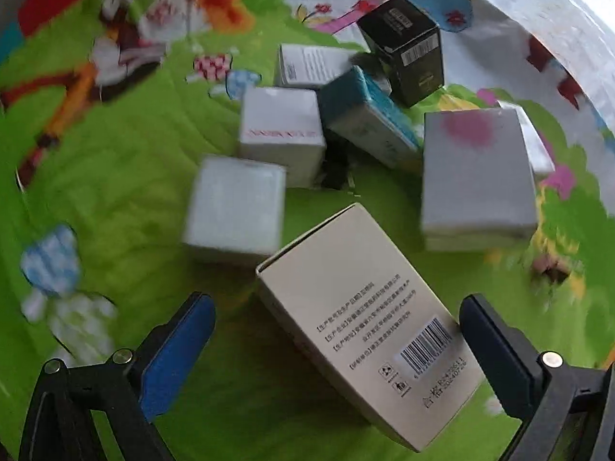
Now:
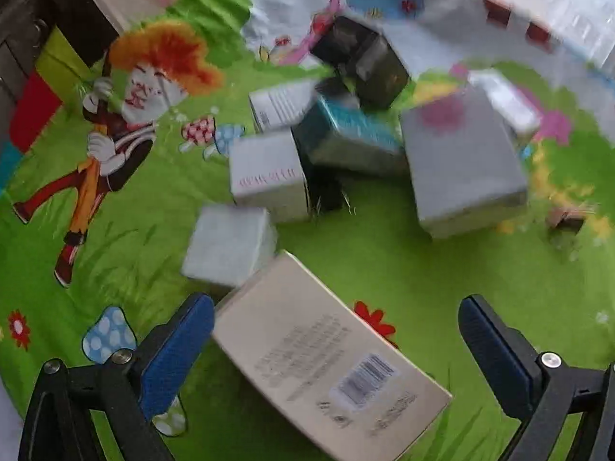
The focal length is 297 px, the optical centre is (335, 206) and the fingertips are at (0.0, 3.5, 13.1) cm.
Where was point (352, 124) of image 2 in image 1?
[383, 105]
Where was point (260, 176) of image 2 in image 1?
[275, 130]
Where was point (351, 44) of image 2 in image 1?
[405, 26]
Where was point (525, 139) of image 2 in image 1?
[536, 181]
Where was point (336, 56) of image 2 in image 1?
[384, 34]
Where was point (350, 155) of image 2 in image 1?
[370, 136]
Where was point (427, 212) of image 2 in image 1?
[433, 218]
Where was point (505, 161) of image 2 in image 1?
[521, 194]
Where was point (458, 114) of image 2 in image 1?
[489, 133]
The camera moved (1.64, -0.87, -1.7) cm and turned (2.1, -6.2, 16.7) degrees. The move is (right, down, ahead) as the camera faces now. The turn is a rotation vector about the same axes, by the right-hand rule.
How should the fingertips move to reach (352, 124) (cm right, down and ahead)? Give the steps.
Same point in image 1: (383, 105)
Lens distortion: small
Without the rotation = (383, 105) rotated by (-2.1, 6.2, -16.7) degrees = (385, 101)
Shift in x = 385 - 352 = 33 px
Pixels from centre = 385 - 335 = 50 px
Depth = (focal length * move right - pixels from centre * move ahead) / shift = (297 * 1.64 - 50 * (-1.7)) / 33 = (487.08 - (-85)) / 33 = 572.08 / 33 = 17.3 cm
Right of the camera: about 1.1 cm
Down from the camera: about -5.0 cm
Offset = (right, down, depth) - fingertips = (1.1, -5.0, 17.3) - (0.0, 3.5, 13.1) = (1.1, -8.5, 4.2) cm
Between the fingers? no
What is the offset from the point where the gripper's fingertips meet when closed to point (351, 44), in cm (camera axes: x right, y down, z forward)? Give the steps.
Same point in image 1: (405, 26)
Lens distortion: large, but it mostly cancels out here
Without the rotation = (405, 26) rotated by (-2.1, 6.2, -16.7) degrees = (384, 20)
Shift in x = 384 - 351 = 33 px
Pixels from centre = 384 - 335 = 49 px
Depth = (focal length * move right - pixels from centre * move ahead) / shift = (297 * 1.64 - 49 * (-1.7)) / 33 = (487.08 - (-83.3)) / 33 = 570.38 / 33 = 17.3 cm
Right of the camera: about 1.1 cm
Down from the camera: about -10.7 cm
Offset = (right, down, depth) - fingertips = (1.1, -10.7, 17.3) - (0.0, 3.5, 13.1) = (1.1, -14.2, 4.2) cm
Between the fingers? no
